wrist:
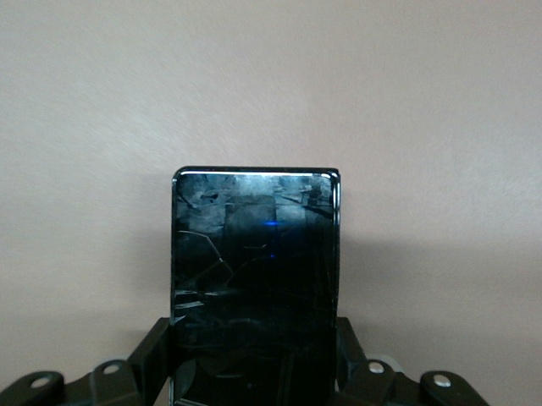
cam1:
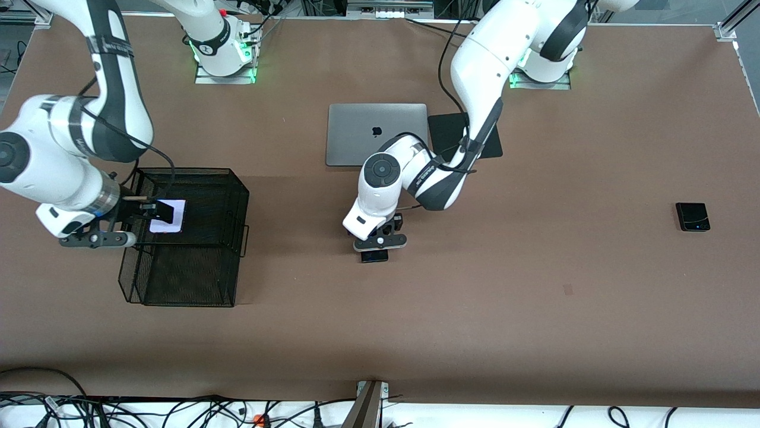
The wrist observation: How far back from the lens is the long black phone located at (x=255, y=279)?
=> About 5.3 inches.
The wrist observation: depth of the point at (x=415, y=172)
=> The point at (x=415, y=172) sits about 6.9 inches away.
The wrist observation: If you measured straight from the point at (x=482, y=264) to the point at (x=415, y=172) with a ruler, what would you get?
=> ~2.5 inches
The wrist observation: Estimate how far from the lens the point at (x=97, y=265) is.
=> Estimated at 6.6 inches.
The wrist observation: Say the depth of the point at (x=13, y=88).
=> The point at (x=13, y=88) sits about 6.3 inches away.
